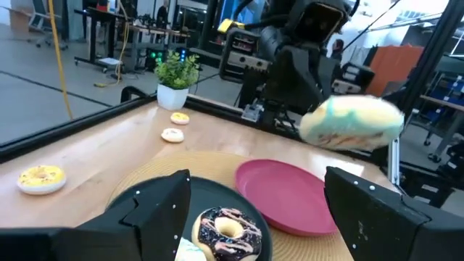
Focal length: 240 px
Input: left/right distance from the fingertips to the black plate located at 205,196
Give it in m. Round it. Return JSON. Use signs: + is right.
Output: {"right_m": -0.05}
Input: to point at the brown sprinkled donut located at 228,231 how must the gripper move in left right and up down
Give it in m. Round it. Return JSON. Use signs: + is right and up.
Output: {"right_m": -0.02, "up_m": -0.15}
Input: Give the up/down error between the gripper's forward axis and the black plate located at 205,196, measured in the wrist camera view. Give it in m. Round it. Return JSON. Count up as positive.
Output: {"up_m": -0.15}
